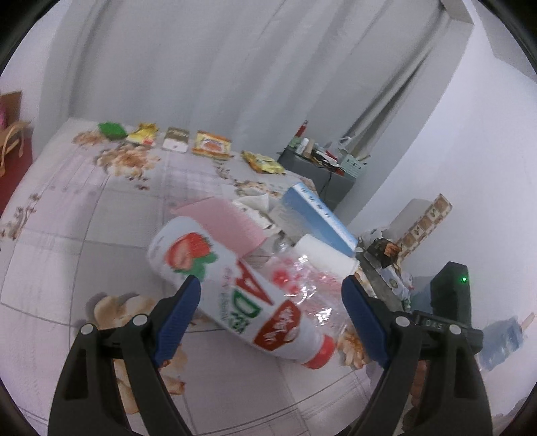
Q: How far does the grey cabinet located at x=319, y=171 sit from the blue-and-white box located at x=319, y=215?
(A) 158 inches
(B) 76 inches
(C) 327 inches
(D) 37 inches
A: D
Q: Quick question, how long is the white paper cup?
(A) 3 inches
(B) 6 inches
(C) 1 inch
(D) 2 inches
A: A
